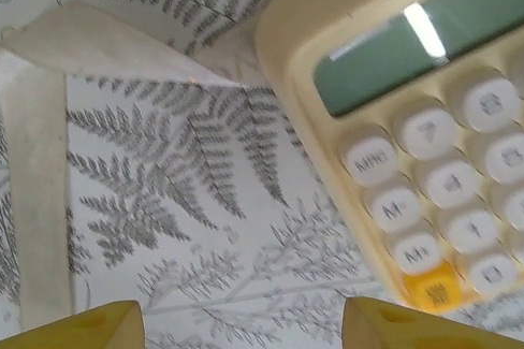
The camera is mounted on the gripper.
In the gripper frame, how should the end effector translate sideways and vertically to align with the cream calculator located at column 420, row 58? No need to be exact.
Right 5 cm and up 5 cm.
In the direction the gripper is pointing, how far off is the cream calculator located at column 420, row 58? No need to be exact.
5 cm.
